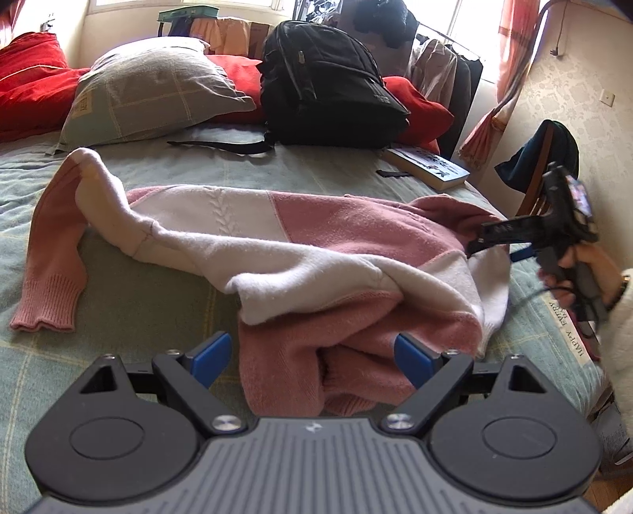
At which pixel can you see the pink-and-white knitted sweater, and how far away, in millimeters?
[301,253], 210 millimeters

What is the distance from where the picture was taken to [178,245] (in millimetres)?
221

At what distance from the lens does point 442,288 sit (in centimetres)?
21.7

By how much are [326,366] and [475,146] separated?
2.212 meters

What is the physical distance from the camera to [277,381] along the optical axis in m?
0.178

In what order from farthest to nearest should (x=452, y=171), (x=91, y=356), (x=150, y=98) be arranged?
(x=452, y=171)
(x=150, y=98)
(x=91, y=356)

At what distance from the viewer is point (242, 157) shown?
20.20 inches

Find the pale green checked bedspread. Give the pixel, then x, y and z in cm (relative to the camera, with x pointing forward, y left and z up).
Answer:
(119, 293), at (22.4, 17.5, -2.4)

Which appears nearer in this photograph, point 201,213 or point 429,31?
point 201,213

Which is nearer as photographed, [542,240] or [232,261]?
[232,261]

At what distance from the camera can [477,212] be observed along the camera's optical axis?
0.425 metres

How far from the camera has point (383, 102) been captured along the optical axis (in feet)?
1.887

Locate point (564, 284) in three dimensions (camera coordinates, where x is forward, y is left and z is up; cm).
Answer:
(27.0, -31.5, -2.2)

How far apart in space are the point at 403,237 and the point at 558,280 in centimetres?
22.0

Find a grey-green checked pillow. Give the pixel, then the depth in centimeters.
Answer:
[150, 87], 47.6 centimeters

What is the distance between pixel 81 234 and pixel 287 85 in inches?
19.28

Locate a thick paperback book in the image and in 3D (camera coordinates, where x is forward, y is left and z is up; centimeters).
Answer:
(427, 166), at (71.6, -30.6, 26.9)

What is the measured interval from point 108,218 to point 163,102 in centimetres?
41.2

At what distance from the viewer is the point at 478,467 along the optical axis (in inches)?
1.68

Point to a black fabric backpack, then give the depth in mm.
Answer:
(328, 79), 535 mm

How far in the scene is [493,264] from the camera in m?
0.355

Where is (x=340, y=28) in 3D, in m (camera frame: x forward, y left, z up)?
(1.282, -0.155, 1.373)
